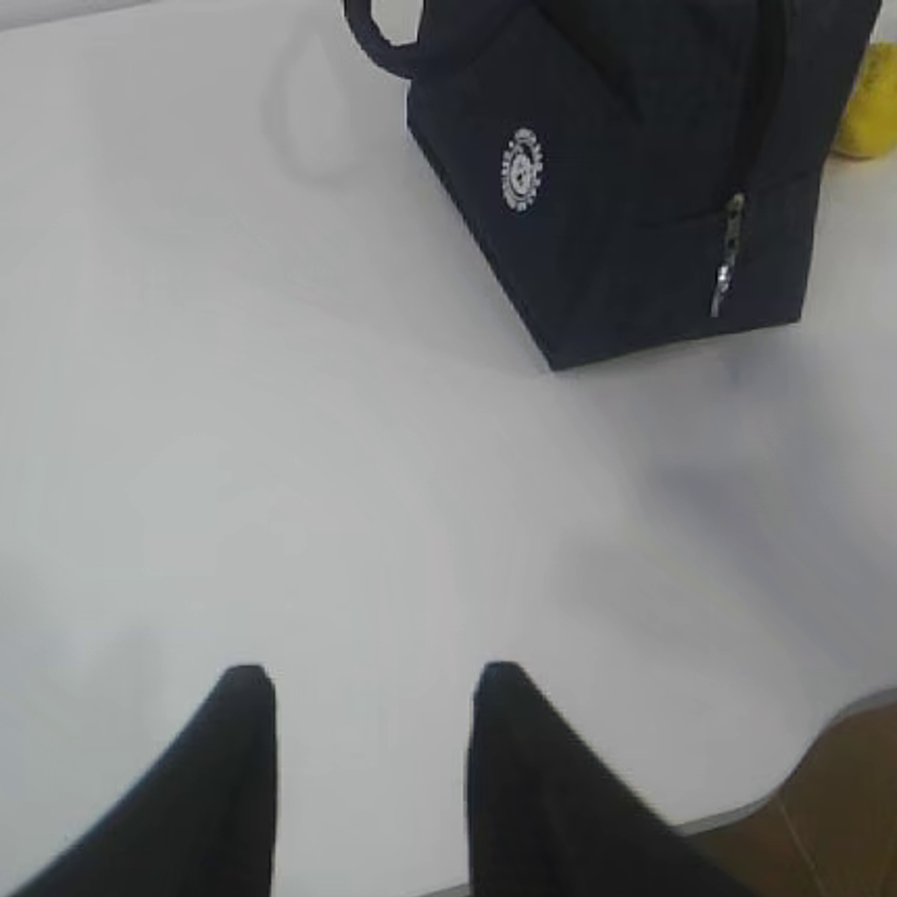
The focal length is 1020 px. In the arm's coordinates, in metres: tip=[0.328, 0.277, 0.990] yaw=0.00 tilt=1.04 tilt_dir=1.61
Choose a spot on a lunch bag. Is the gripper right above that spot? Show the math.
Lunch bag: pixel (635, 170)
Spot straight below the gripper: below the picture
Gap right in the picture ≈ 0.094 m
Gap up in the picture ≈ 0.276 m
Picture right, in the arm's axes = (cos(yaw), sin(yaw)) = (cos(0.00), sin(0.00)) = (1.000, 0.000)
Picture up, in the arm's axes = (-sin(yaw), cos(yaw)) = (0.000, 1.000)
Move = gap right · picture right + gap up · picture up = 0.094 · (1.000, 0.000) + 0.276 · (0.000, 1.000) = (0.094, 0.276) m
Target = tip + move = (0.328, 0.277) + (0.094, 0.276) = (0.422, 0.553) m
Length of the move = √(0.094² + 0.276²) = 0.292 m
Lined up (within 0.02 m)? 0.292 ≥ 0.02, so no
